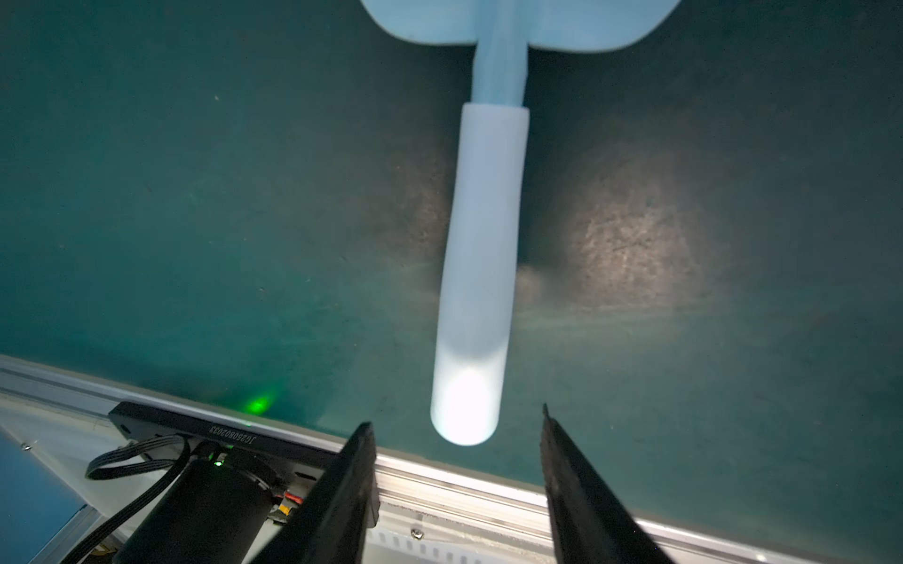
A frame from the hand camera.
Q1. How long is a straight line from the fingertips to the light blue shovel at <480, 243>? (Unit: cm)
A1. Roughly 5.8 cm.

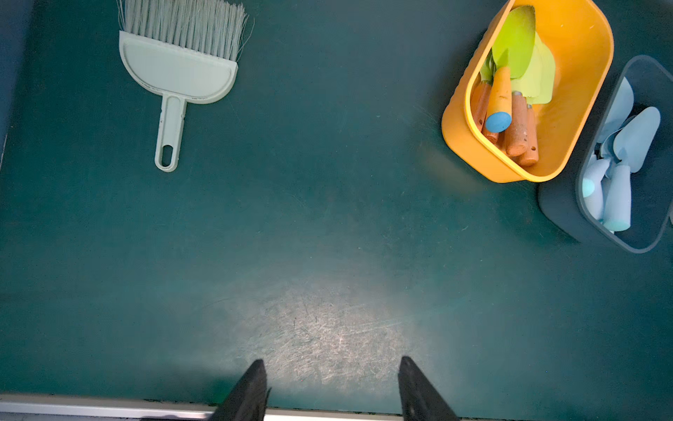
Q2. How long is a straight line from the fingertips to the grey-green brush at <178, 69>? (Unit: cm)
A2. Roughly 32.1 cm.

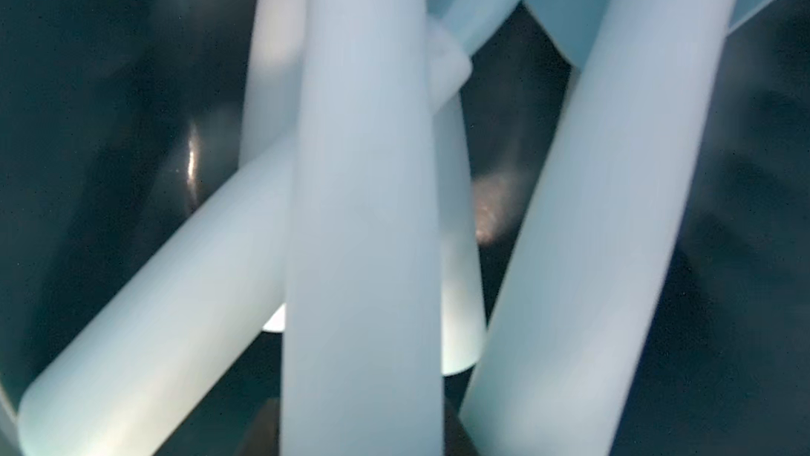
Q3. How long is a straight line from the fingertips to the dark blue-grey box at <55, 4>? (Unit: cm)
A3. Roughly 9.5 cm.

